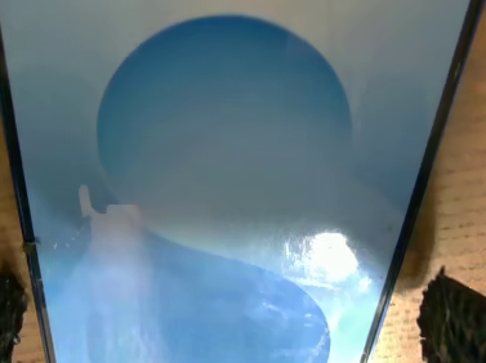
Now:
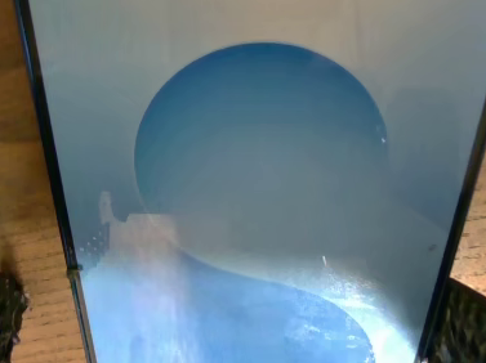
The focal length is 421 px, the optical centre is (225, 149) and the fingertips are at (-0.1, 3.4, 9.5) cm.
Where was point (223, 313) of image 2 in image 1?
[184, 291]
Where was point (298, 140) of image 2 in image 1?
[263, 119]
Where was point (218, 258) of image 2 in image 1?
[181, 235]
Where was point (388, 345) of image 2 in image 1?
[343, 323]
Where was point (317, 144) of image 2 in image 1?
[282, 124]
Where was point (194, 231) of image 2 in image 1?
[158, 209]
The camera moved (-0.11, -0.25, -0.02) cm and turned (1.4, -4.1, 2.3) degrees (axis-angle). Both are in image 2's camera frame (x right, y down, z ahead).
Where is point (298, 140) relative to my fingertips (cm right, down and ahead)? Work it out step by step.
Same point in image 1: (263, 119)
Lens distortion: small
With the camera's turn undone = (263, 119) rotated by (-1.4, 4.1, -2.3) degrees = (292, 127)
Disparity in y = 127 - 140 = -13 px
Pixels from centre = 127 - 149 = -22 px
Depth = (focal length * move down - pixels from centre * move ahead) / disparity = (421 * (-0.25) - (-22) * (-0.02)) / (-13) = (-105.25 - 0.44) / (-13) = -105.69 / (-13) = 8.1 cm
Right of the camera = (x - centre x) * depth / focal length = (298 - 225) * 8.1 / 421 = 1.4 cm
Down from the camera = (y - centre y) * depth / focal length = (140 - 149) * 8.1 / 421 = -0.2 cm
From the fingertips = (right, down, depth) - fingertips = (1.4, -0.2, 8.1) - (-0.1, 3.4, 9.5) = (1.5, -3.6, -1.4) cm
Between the fingers? no
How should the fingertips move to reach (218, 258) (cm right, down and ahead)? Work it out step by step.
Same point in image 1: (181, 235)
Lens distortion: small
With the camera's turn undone = (181, 235) rotated by (-1.4, 4.1, -2.3) degrees = (215, 246)
Disparity in y = 246 - 258 = -12 px
Pixels from centre = 246 - 149 = 97 px
Depth = (focal length * move down - pixels from centre * move ahead) / disparity = (421 * (-0.25) - 97 * (-0.02)) / (-12) = (-105.25 - (-1.94)) / (-12) = -103.31 / (-12) = 8.6 cm
Right of the camera = (x - centre x) * depth / focal length = (218 - 225) * 8.6 / 421 = -0.1 cm
Down from the camera = (y - centre y) * depth / focal length = (258 - 149) * 8.6 / 421 = 2.2 cm
From the fingertips = (right, down, depth) - fingertips = (-0.1, 2.2, 8.6) - (-0.1, 3.4, 9.5) = (0.0, -1.2, -0.9) cm
Between the fingers? maybe
